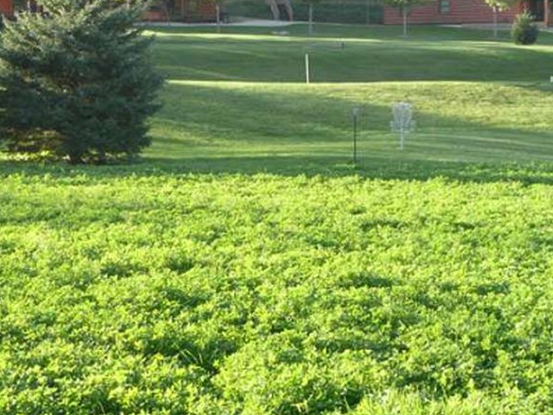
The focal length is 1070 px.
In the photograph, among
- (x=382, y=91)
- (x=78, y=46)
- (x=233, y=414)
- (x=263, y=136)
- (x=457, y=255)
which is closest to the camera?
(x=233, y=414)

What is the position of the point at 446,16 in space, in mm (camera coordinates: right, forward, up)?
(10418, 66572, 11765)

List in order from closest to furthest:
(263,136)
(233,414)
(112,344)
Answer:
(233,414) < (112,344) < (263,136)

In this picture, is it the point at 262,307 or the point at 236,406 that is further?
the point at 262,307

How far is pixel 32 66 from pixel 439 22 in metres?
47.9

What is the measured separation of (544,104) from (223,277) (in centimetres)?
2694

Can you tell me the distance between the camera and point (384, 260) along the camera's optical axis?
33.2ft

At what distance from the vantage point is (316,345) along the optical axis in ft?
24.9

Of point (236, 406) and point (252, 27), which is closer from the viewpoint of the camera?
point (236, 406)

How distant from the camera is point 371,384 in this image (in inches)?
271

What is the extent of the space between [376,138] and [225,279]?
1854 centimetres

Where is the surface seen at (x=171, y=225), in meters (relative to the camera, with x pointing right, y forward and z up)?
(-1.15, 11.62, -0.20)

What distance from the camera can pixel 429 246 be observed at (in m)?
10.9

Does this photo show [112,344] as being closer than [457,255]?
Yes

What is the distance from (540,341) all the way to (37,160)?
15.3 m

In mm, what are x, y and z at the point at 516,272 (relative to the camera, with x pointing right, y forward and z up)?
(2149, 9897, -577)

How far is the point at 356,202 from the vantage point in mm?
13849

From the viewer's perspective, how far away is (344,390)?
266 inches

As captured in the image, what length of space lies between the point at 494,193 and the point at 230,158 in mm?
6919

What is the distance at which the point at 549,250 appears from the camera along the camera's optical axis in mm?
10908

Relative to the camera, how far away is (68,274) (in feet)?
29.6

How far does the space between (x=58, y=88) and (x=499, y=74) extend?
26.6 metres

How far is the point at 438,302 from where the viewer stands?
875 centimetres
